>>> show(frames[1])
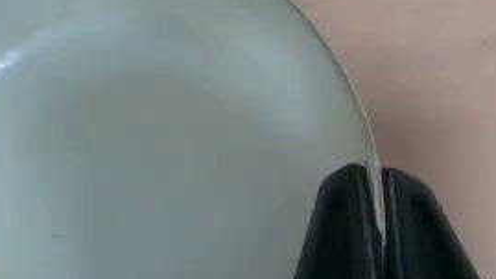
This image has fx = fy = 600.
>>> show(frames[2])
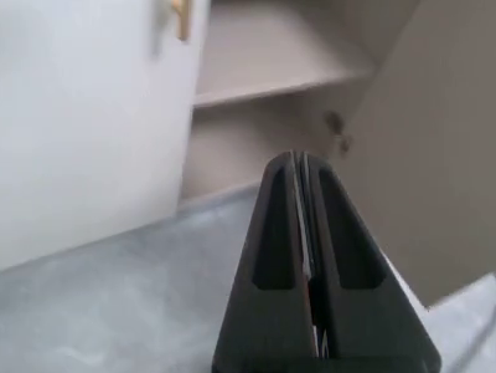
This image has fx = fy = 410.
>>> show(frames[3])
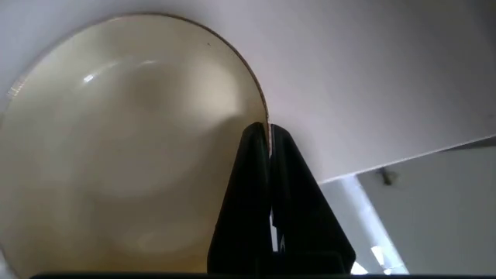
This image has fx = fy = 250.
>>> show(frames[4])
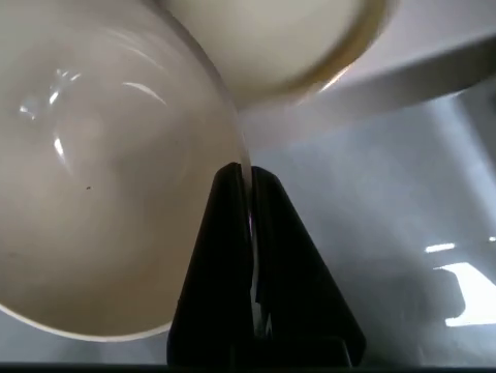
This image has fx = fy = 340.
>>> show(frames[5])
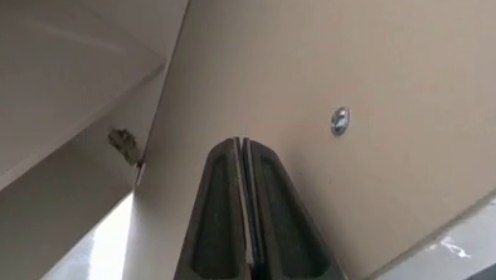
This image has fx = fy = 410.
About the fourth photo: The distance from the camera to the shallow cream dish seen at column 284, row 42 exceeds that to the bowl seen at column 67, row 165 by 5.7 cm.
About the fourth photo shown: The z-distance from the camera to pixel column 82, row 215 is 17.9 cm.
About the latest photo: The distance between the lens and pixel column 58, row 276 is 68.0 cm.
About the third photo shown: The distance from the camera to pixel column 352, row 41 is 15.1 cm.
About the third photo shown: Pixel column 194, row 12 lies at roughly 16.5 cm from the camera.
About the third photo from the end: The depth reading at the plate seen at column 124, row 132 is 16.8 cm.
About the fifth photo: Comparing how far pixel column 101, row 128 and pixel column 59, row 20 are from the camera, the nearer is pixel column 59, row 20.
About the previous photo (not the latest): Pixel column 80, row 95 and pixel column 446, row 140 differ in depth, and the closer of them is pixel column 80, row 95.
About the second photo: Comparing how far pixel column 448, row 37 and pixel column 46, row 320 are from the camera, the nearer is pixel column 448, row 37.
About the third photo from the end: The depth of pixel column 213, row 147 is 16.2 cm.
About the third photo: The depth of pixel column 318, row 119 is 14.8 cm.
